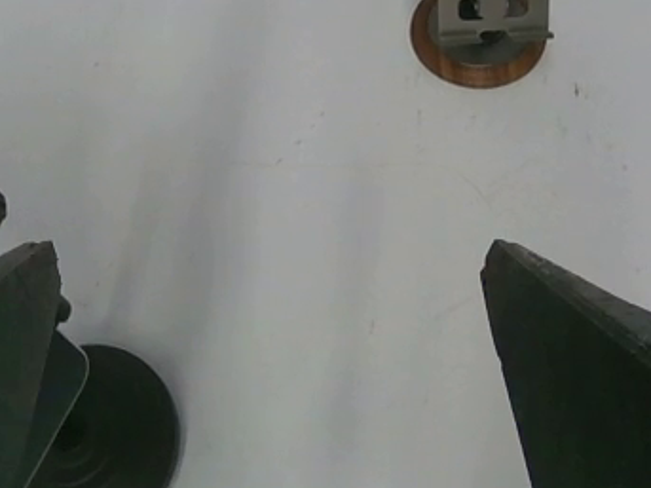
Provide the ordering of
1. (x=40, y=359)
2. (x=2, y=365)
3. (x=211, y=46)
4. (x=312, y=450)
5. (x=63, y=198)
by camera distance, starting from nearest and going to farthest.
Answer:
1. (x=2, y=365)
2. (x=40, y=359)
3. (x=312, y=450)
4. (x=63, y=198)
5. (x=211, y=46)

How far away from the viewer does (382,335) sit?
448 millimetres

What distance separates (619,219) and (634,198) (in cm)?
1.8

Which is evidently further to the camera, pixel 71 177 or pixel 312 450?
pixel 71 177

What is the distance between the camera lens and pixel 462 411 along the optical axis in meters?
0.430

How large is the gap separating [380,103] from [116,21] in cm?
21.3

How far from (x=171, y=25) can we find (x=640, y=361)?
0.506 metres

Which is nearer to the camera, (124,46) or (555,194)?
(555,194)

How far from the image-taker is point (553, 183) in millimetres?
477

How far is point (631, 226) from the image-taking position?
463 mm

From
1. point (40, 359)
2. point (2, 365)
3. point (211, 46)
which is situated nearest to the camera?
point (2, 365)

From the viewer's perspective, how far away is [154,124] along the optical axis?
508 millimetres

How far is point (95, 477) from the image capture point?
1.342 feet

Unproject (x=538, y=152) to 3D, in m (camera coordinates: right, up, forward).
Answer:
(0.136, 0.059, 0.485)

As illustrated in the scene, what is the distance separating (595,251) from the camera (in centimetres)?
45.9

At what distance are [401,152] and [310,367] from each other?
0.152 m

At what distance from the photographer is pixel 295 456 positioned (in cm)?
42.6

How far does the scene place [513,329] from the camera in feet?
0.450

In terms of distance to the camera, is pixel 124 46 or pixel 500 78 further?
pixel 124 46

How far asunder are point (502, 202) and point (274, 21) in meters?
0.210

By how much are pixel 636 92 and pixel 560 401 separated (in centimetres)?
43.6

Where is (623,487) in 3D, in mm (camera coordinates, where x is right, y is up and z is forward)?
(37, -30, 97)

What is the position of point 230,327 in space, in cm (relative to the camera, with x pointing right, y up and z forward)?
(-5.8, -5.0, 45.4)
